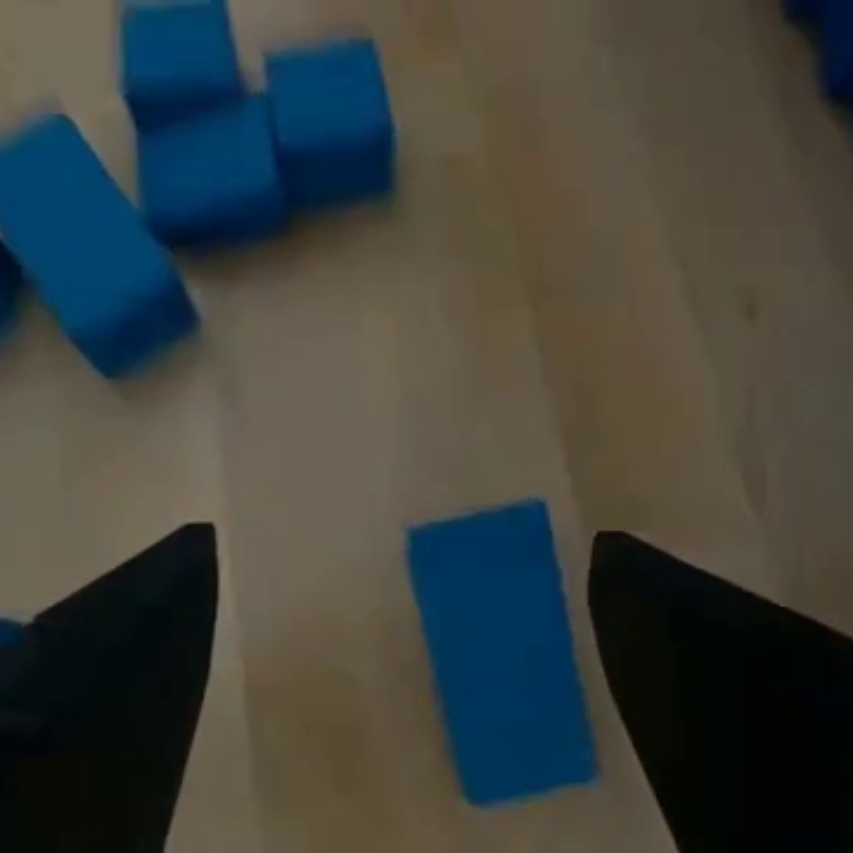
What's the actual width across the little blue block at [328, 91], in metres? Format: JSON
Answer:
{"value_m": 0.029}
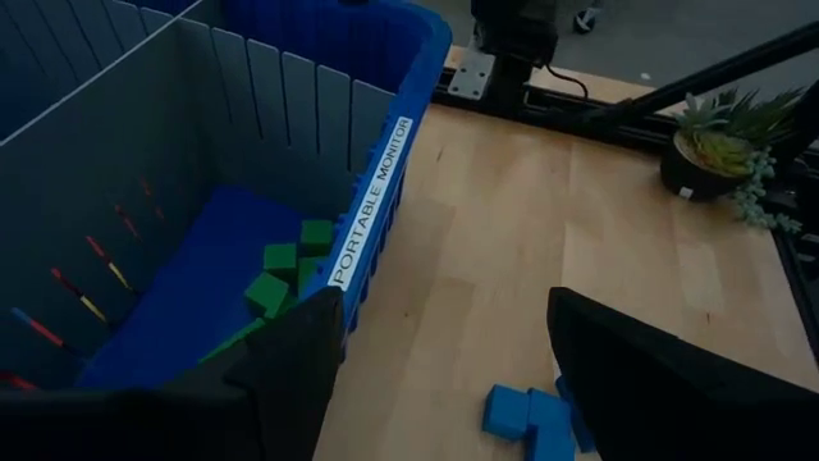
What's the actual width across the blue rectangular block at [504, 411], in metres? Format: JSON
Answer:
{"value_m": 0.032}
